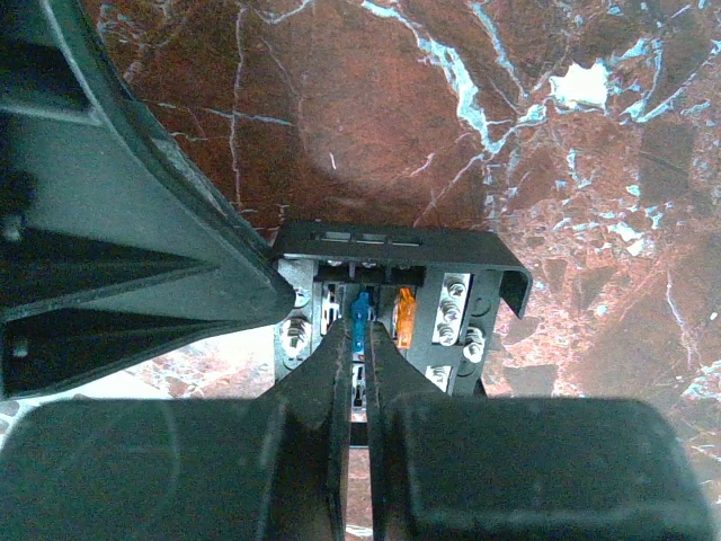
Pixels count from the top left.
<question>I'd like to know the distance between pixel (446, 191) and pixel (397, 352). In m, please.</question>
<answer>about 0.076 m</answer>
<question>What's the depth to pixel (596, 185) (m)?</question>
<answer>about 0.163 m</answer>
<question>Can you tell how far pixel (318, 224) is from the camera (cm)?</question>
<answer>about 16.0 cm</answer>
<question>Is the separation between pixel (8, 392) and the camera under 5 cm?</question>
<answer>no</answer>
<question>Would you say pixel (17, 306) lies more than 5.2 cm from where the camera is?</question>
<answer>yes</answer>
